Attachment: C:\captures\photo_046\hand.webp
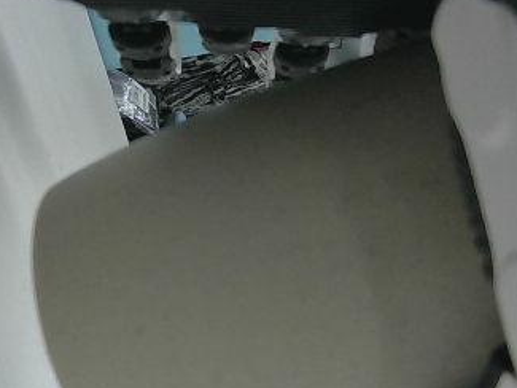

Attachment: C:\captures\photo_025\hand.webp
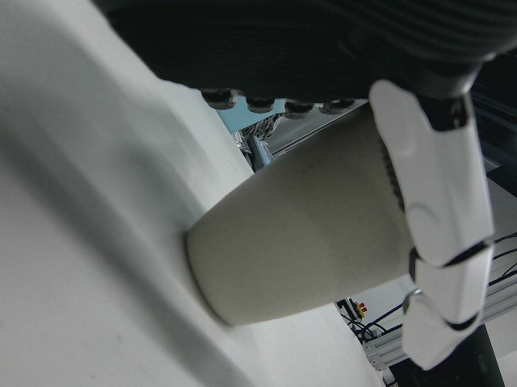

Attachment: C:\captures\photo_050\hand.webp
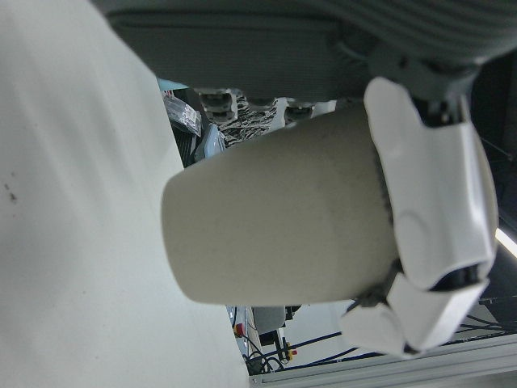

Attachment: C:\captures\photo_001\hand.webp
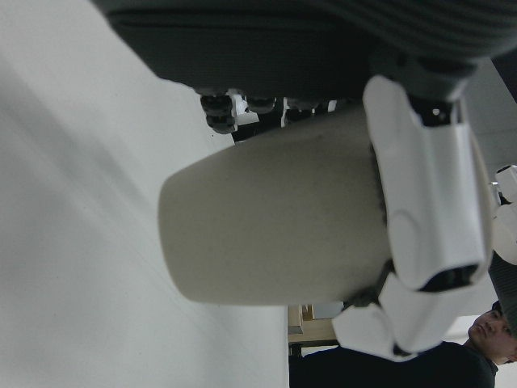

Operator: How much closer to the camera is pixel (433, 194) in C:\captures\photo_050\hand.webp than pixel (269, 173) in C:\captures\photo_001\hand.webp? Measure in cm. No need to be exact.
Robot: 4 cm
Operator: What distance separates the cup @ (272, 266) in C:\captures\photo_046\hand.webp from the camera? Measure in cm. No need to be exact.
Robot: 11 cm
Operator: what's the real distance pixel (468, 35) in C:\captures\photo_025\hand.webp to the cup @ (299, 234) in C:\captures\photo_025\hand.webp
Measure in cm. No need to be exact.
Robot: 8 cm
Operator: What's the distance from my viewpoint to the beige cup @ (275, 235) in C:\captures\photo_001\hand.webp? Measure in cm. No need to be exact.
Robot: 11 cm
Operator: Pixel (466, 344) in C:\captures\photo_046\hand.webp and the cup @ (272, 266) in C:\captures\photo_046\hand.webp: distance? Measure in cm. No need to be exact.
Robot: 3 cm
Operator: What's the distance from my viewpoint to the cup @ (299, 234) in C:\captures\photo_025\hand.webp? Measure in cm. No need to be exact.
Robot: 13 cm
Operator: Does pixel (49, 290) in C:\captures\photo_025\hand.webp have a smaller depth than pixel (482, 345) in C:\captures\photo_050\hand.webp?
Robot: yes
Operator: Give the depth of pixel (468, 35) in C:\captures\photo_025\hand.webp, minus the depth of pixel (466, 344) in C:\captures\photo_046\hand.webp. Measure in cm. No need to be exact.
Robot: -4 cm
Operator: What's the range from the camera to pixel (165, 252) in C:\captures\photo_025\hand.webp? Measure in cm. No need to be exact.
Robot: 15 cm
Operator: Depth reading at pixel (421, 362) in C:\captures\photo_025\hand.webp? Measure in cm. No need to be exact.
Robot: 11 cm
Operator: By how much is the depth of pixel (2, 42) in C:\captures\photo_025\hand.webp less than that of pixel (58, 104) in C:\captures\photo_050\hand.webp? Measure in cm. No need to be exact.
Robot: 11 cm
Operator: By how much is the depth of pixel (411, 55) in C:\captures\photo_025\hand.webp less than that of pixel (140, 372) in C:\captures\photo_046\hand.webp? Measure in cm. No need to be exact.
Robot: 5 cm
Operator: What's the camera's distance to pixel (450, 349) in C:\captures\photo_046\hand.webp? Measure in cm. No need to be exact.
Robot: 10 cm
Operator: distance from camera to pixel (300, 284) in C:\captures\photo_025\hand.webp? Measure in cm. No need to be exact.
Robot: 14 cm
